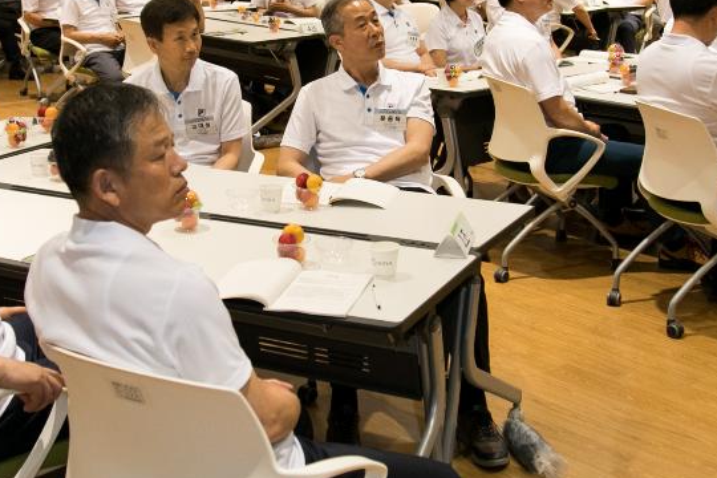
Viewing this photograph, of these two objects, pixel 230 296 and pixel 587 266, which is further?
pixel 587 266

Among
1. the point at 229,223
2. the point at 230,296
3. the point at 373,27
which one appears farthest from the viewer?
the point at 373,27

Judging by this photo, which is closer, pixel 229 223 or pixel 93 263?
pixel 93 263

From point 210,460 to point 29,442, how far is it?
2.58ft

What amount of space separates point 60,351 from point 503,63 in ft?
11.7

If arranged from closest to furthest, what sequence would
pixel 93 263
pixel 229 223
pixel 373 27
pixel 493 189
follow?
pixel 93 263, pixel 229 223, pixel 373 27, pixel 493 189

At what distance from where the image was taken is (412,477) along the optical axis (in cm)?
243

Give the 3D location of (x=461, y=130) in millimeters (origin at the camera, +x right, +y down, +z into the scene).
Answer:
(535, -570, 5910)

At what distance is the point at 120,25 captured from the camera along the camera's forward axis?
28.4 feet

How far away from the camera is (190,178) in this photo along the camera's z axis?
3810 mm

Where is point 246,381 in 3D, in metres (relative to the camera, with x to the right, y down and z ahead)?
(-0.20, 0.25, 2.06)

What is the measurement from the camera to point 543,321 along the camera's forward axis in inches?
187

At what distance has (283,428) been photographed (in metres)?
2.16

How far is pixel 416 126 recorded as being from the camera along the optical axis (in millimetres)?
4261

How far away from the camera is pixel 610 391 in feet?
13.6

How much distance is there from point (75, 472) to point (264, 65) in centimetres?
590

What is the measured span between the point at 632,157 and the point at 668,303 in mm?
717

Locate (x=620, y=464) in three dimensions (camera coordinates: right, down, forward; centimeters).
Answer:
(80, 69, 361)

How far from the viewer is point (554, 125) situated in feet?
17.0

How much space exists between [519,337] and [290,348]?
195cm

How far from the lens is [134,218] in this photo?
213 centimetres

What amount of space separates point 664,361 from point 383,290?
1962mm

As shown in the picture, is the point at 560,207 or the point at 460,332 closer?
the point at 460,332
